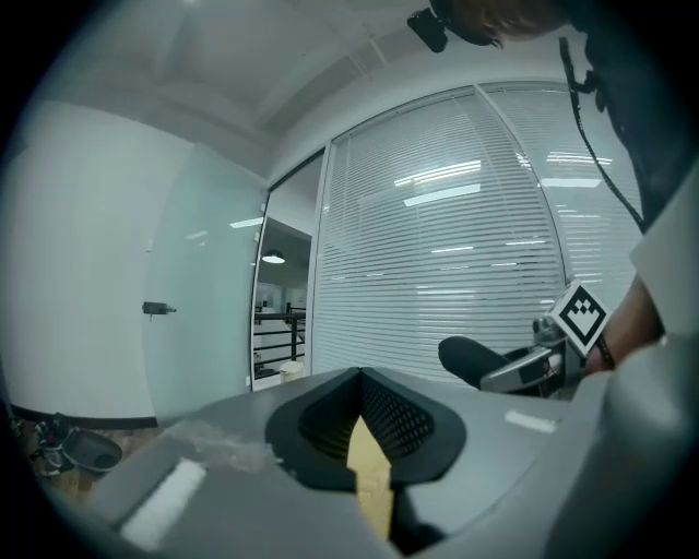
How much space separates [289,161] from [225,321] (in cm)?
161.6

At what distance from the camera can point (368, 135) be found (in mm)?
877

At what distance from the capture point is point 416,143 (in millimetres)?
683

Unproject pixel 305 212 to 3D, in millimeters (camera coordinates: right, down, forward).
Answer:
(-661, -966, 2172)

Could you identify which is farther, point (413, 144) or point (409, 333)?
point (413, 144)

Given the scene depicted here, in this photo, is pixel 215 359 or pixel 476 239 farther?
pixel 215 359

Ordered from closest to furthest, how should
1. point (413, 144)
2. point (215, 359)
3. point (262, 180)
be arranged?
point (413, 144) < point (215, 359) < point (262, 180)

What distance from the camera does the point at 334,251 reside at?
2.841 feet

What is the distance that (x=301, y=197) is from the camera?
6.968ft

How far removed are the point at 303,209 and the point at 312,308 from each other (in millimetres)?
1774

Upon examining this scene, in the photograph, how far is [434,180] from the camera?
0.62 m

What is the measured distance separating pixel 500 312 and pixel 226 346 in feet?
6.06

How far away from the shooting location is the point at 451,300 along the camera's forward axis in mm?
544

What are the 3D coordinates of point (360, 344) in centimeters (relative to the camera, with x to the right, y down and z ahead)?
(3.9, 28.6, 71.2)

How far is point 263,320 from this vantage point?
1.74m

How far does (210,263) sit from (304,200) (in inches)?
59.83

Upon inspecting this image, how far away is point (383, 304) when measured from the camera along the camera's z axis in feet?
2.25

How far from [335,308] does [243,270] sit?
44.01 inches

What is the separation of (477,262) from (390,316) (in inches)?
15.46

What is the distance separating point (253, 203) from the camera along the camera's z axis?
4.744 feet

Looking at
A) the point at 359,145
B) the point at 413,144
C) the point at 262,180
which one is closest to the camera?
the point at 413,144

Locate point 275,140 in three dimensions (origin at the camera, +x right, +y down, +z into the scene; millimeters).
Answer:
(-979, -1804, 1617)
